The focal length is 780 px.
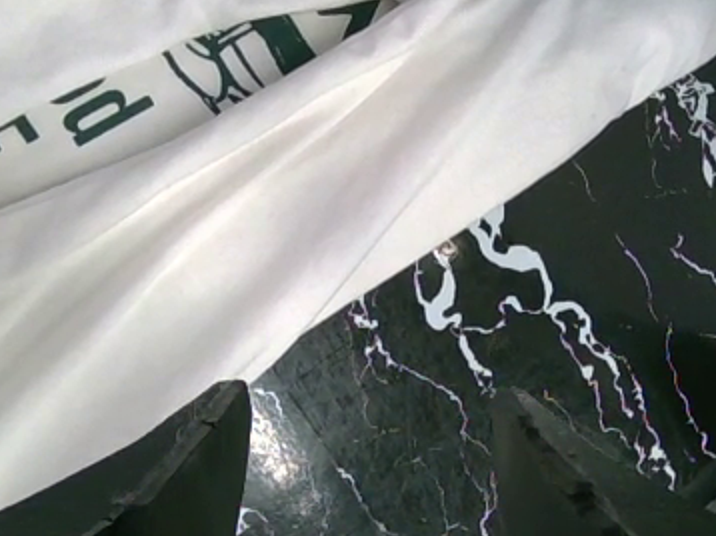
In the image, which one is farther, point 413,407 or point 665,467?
point 665,467

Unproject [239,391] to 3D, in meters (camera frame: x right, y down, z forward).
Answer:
(-0.021, 0.022, 0.140)

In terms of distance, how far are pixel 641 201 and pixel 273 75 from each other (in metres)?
0.198

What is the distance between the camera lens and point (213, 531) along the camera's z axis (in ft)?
0.386

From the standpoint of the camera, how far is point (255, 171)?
28.6 cm

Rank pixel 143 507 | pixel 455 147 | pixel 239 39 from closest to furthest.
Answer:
pixel 143 507 → pixel 239 39 → pixel 455 147

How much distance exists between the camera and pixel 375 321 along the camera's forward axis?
0.323 m

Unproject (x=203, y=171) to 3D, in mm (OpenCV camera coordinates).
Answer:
(-54, -34, 277)

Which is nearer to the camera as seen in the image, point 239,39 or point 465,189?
point 239,39

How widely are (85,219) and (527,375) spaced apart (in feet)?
0.679

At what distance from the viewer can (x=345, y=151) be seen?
0.984 ft

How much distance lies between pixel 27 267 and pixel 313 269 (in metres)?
0.098

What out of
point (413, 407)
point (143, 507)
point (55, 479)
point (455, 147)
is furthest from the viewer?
point (413, 407)

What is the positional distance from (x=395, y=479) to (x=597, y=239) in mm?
150

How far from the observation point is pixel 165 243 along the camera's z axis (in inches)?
10.76

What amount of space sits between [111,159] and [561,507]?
0.711 feet

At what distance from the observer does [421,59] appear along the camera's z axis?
0.305m

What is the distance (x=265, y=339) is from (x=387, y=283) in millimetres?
60

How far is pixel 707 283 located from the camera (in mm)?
409

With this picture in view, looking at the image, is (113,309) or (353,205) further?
(353,205)

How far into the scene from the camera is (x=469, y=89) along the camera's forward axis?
309mm

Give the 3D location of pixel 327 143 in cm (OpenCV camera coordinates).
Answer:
(-1.1, -4.7, 29.6)

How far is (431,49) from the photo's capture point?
0.306 m
